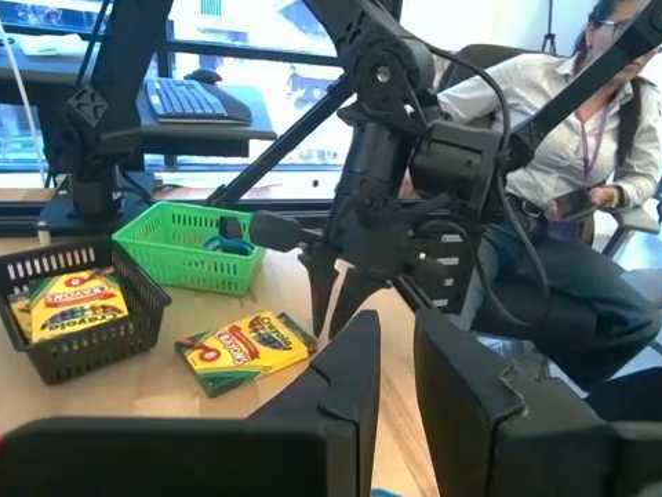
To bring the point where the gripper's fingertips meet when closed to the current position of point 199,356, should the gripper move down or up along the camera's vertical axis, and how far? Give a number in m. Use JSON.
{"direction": "down", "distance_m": 0.074}

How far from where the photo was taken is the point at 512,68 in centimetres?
110.4

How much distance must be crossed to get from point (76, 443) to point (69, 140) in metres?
0.584

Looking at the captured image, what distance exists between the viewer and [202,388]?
1.226ft

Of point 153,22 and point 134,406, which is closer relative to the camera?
point 134,406

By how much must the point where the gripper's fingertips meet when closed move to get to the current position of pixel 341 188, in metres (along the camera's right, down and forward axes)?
(-0.006, -0.074, 0.296)

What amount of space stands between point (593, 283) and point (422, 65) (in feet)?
2.807

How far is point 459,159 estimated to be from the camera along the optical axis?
37.3 centimetres

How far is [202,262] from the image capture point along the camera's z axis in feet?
1.581

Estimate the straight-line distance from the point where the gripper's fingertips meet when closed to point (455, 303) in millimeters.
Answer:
742

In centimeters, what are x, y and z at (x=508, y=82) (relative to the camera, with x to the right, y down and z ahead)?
(44.8, -41.9, 110.3)

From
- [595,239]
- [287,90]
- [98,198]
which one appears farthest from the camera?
[287,90]

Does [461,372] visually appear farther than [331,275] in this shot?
No

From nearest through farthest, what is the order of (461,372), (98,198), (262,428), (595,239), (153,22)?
(262,428) < (461,372) < (153,22) < (98,198) < (595,239)

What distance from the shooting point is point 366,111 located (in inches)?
15.11

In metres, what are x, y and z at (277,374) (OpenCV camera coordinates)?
(-0.046, 0.111, 0.395)

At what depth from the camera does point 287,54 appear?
3.333m

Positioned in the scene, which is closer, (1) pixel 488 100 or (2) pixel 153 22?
(2) pixel 153 22

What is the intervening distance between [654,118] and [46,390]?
124.0 centimetres

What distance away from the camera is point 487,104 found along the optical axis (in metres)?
1.130

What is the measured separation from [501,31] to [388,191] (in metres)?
3.093

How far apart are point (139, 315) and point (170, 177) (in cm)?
43.7

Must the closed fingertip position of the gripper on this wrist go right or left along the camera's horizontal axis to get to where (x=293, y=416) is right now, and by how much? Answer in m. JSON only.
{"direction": "left", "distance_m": 0.021}

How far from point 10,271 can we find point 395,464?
38.5cm

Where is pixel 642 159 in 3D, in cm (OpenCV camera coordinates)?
(74.1, -21.2, 102.0)

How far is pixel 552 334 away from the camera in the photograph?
100.9 cm

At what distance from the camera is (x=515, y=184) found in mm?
1078
